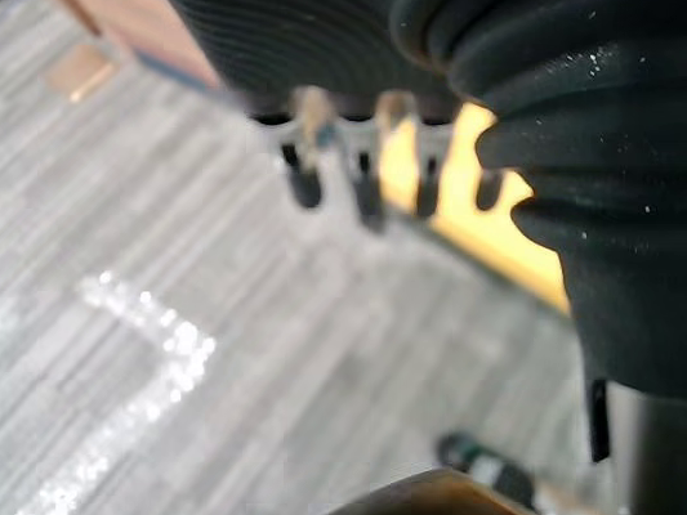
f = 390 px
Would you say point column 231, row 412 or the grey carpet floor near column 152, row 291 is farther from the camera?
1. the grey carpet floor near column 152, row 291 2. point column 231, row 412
1. the grey carpet floor near column 152, row 291
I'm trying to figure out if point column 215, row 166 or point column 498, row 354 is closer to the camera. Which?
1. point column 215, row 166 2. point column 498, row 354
2. point column 498, row 354
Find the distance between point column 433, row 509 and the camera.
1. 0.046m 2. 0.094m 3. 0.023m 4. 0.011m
2. 0.094m
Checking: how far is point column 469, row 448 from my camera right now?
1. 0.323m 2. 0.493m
2. 0.493m
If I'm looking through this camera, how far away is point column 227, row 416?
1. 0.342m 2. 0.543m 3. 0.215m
2. 0.543m
